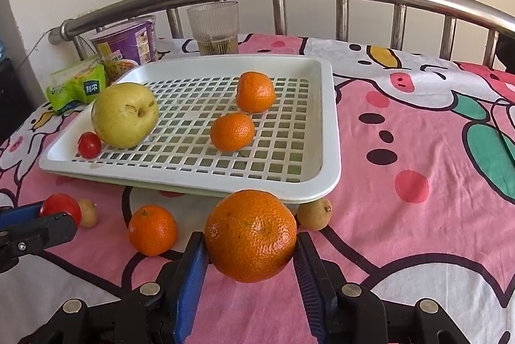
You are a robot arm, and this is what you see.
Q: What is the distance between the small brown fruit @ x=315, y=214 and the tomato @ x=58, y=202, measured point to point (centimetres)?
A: 17.4 cm
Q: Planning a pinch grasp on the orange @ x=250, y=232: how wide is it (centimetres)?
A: 4.0 cm
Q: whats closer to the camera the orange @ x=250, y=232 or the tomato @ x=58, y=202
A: the orange
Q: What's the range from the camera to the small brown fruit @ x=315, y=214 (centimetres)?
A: 17.5 cm
